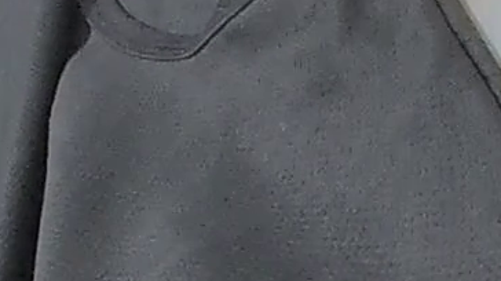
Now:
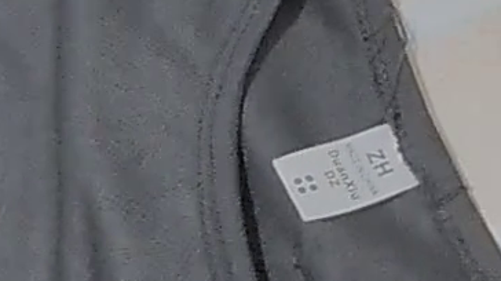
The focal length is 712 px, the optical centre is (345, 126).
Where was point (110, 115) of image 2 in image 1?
[164, 28]
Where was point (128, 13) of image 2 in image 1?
out of view
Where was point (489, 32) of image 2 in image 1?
out of view
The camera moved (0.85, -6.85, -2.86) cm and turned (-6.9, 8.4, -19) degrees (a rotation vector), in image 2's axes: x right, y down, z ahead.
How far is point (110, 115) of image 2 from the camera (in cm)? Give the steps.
Match in image 1: (164, 28)
Lens distortion: too large to triangulate
Estimated depth ≈ 21.7 cm
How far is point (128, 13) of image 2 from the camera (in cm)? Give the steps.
Match in image 1: out of view, so can't triangulate
Estimated depth ≈ 23.8 cm
